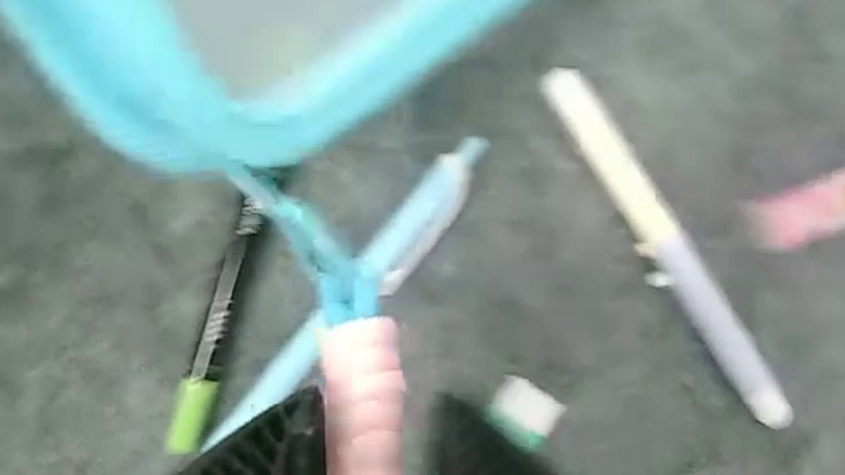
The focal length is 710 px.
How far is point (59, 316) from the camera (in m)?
0.23
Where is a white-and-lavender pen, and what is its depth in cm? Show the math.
Position in the image: (660, 239)
Edge pixels: (550, 71), (777, 428)
Apparent span = sqrt((777 - 550)^2 + (428 - 71)^2) = 423 px
Physical span: about 14.7 cm
Depth = focal length * physical span / apparent span = 710 * 14.7 / 423 = 24.7 cm
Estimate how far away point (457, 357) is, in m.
0.24
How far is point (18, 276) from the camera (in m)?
0.22
